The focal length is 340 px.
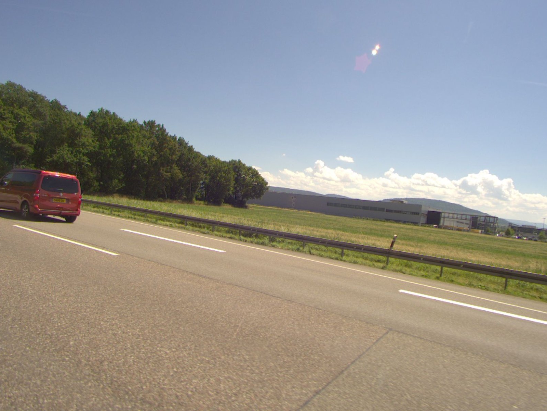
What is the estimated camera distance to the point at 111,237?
38.9 ft

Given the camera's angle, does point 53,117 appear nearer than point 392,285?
No

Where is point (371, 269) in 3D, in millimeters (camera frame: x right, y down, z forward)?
(3500, 2212, 11866)

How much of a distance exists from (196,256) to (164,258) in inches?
46.4

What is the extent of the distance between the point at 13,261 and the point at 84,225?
28.8 feet

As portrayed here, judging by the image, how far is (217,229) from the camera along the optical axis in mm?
21139

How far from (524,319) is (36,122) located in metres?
86.3

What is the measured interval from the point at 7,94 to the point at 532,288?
89.8m

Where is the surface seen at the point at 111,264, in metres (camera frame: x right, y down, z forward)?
(-3.43, 1.21, 7.28)

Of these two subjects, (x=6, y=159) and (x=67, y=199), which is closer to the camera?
(x=67, y=199)

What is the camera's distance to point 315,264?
1137cm

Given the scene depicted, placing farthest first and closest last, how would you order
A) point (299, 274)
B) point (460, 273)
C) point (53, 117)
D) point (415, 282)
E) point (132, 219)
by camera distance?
1. point (53, 117)
2. point (132, 219)
3. point (460, 273)
4. point (415, 282)
5. point (299, 274)

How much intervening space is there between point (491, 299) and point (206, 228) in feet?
53.5

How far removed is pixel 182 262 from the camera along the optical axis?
342 inches

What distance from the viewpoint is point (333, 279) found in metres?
8.83

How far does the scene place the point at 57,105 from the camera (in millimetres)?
80810

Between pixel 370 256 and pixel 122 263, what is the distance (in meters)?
11.5

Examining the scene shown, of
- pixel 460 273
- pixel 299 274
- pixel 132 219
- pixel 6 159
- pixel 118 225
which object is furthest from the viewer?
pixel 6 159

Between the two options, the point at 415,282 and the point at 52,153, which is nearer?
the point at 415,282

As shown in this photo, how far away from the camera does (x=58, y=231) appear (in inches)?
461

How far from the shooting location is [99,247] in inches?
369

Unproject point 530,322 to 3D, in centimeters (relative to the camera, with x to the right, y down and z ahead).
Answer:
(522, 227, 657)

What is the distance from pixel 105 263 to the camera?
737 cm
